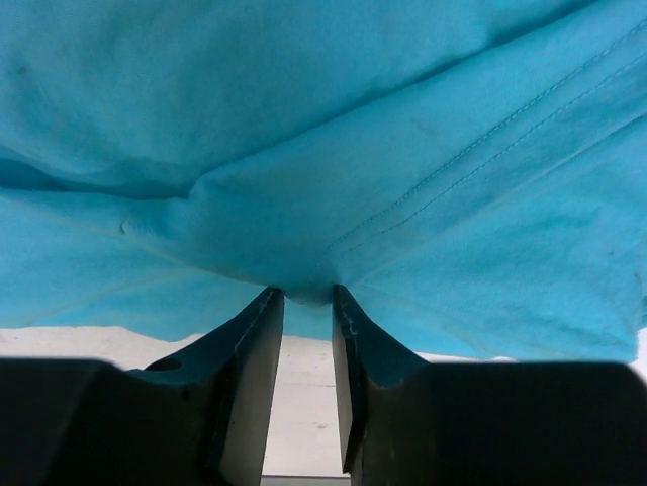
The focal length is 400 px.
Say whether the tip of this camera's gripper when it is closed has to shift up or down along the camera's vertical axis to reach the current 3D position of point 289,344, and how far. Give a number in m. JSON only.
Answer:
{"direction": "down", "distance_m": 0.033}

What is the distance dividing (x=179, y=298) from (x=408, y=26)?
128mm

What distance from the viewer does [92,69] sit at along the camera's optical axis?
4.17 inches

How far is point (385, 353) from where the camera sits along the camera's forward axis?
8.4 cm

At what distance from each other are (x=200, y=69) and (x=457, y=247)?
0.10 metres

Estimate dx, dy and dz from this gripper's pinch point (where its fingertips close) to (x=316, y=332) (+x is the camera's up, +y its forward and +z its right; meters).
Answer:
(-0.022, 0.034, 0.003)

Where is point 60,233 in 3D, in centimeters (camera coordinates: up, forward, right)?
(0.6, 13.9, -9.4)

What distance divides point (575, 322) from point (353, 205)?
0.10 m

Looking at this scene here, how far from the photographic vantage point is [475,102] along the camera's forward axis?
0.11 meters

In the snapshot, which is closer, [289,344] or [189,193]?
[189,193]

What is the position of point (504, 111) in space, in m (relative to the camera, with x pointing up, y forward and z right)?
(0.039, 0.113, 0.052)

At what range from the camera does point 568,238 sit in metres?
0.14

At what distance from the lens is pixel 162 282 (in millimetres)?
156

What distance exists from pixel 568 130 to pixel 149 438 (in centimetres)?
12.8

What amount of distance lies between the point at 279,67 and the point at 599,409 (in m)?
0.10

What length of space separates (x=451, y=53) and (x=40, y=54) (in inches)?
4.26

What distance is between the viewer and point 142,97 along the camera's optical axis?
112 mm

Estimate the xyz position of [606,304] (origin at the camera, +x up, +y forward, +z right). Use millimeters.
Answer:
(-21, 149, 108)

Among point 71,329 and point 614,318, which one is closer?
point 614,318

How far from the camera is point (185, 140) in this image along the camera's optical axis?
12.1cm

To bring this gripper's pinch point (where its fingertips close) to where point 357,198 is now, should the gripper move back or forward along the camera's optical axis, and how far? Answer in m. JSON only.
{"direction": "back", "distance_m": 0.019}

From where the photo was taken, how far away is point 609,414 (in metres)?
0.03

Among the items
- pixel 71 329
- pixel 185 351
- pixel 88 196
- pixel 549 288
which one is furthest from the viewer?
pixel 71 329

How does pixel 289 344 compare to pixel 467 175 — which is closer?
pixel 467 175

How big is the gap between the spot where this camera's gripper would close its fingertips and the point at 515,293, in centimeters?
8.0

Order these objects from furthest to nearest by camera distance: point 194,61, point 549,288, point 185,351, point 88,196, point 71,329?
point 71,329 > point 549,288 > point 88,196 > point 194,61 > point 185,351

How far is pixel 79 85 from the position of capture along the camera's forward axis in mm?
109
